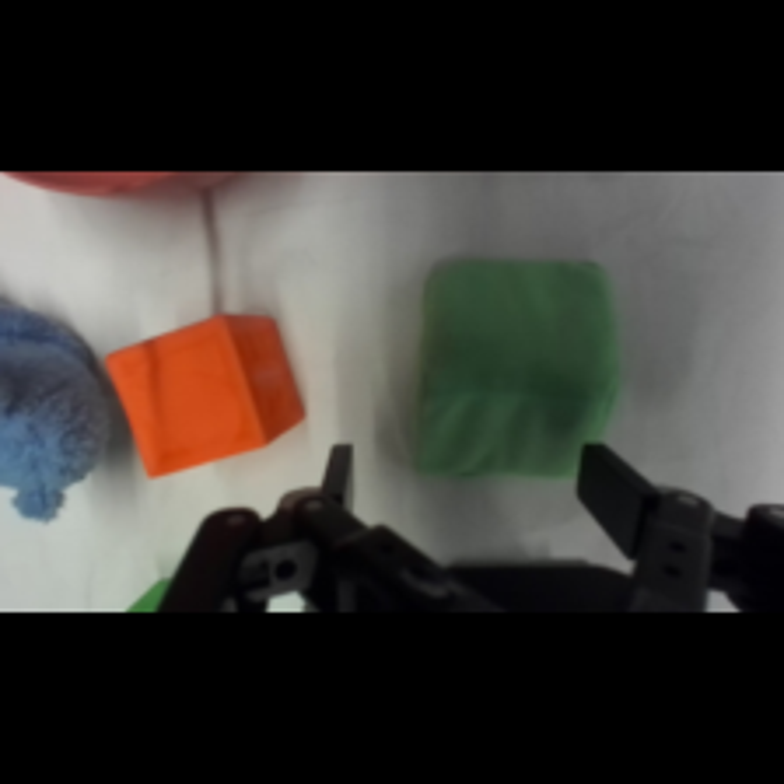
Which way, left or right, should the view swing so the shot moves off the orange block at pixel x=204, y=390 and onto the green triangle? right
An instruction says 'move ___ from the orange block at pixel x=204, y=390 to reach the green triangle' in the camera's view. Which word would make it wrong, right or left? left
